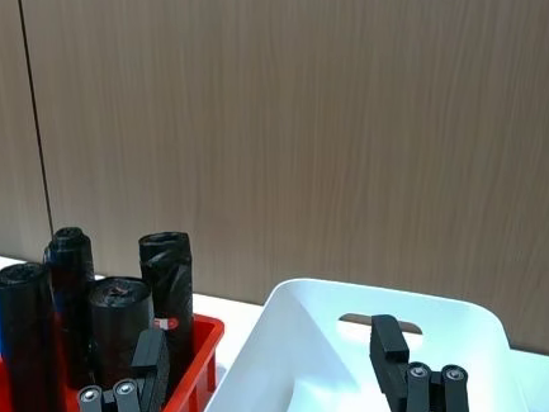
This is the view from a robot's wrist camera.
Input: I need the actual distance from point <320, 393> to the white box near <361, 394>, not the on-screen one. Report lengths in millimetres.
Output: Around 40 mm.
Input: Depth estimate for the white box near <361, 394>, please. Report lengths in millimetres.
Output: Around 492 mm.
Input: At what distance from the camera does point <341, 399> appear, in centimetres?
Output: Around 49 cm.
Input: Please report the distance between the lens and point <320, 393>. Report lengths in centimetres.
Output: Around 50 cm.
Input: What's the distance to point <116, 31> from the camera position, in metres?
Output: Around 0.59 m.
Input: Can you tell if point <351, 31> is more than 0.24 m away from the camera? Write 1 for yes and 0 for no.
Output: 1
